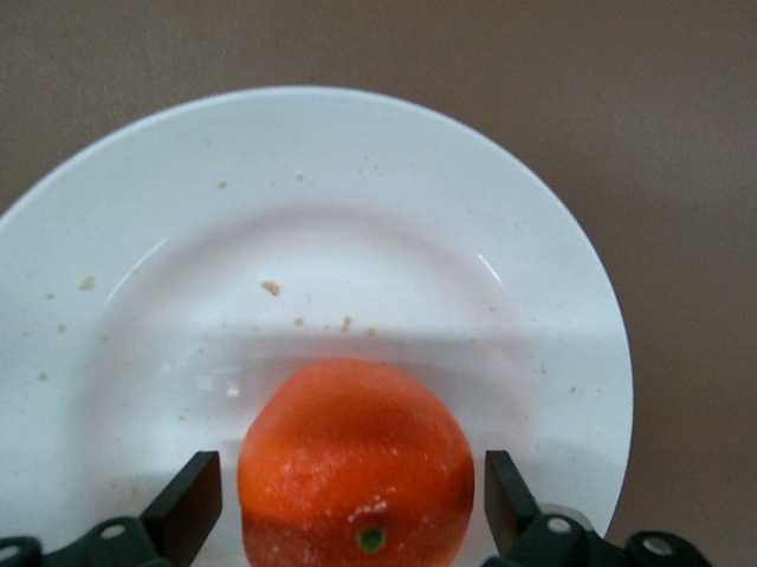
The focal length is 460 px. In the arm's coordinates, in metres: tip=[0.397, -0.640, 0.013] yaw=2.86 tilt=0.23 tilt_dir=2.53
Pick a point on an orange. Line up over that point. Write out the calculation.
Orange: pixel (356, 469)
Where the gripper would land: (353, 461)
Offset right in the image ≈ -0.004 m
Offset up in the image ≈ 0.022 m
Image right, in the arm's axes = (cos(yaw), sin(yaw)) = (cos(2.86), sin(2.86)) = (-0.961, 0.278)
Image up, in the arm's axes = (-sin(yaw), cos(yaw)) = (-0.278, -0.961)
Move = offset right · image right + offset up · image up = -0.004 · (-0.961, 0.278) + 0.022 · (-0.278, -0.961) = (-0.002, -0.022) m
New position = tip + move = (0.397, -0.640) + (-0.002, -0.022) = (0.395, -0.662) m
Distance to move = √((-0.002)² + (-0.022)²) = 0.022 m
Lined up already (within 0.02 m)? 0.022 ≥ 0.02, so no
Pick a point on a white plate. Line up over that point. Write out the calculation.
White plate: pixel (148, 343)
Where the gripper would land: (353, 461)
Offset right in the image ≈ -0.067 m
Offset up in the image ≈ 0.045 m
Image right, in the arm's axes = (cos(yaw), sin(yaw)) = (cos(2.86), sin(2.86)) = (-0.961, 0.278)
Image up, in the arm's axes = (-sin(yaw), cos(yaw)) = (-0.278, -0.961)
Move = offset right · image right + offset up · image up = -0.067 · (-0.961, 0.278) + 0.045 · (-0.278, -0.961) = (0.052, -0.062) m
New position = tip + move = (0.397, -0.640) + (0.052, -0.062) = (0.449, -0.702) m
Distance to move = √(0.052² + (-0.062)²) = 0.081 m
Lined up already (within 0.02 m)? 0.081 ≥ 0.02, so no
